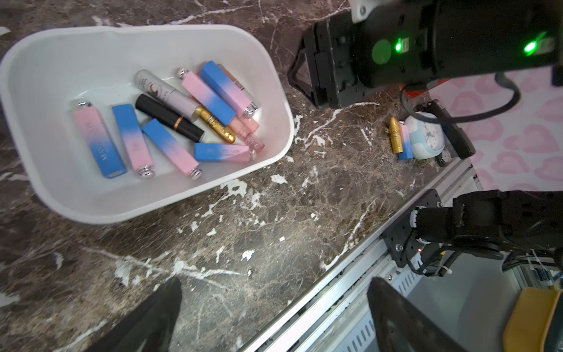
> wrist cam says up or down from the tool axis for the storage box at column 65, row 65? Use a full sentence.
To face the storage box at column 65, row 65 head-on, the arm should shift in its camera frame up.
> Relative to the hand, does the storage box at column 65, row 65 fall on the left or right? Use a full sentence.
To bring the tool in line with the storage box at column 65, row 65, nudge it left.
> How should the jaws travel relative to themselves to get to the lipstick at column 147, row 105? Use a full sentence.
The move that takes the tool tip to the lipstick at column 147, row 105, in its own frame, is 14.8 cm to the left, 5.2 cm up and 17.7 cm forward.
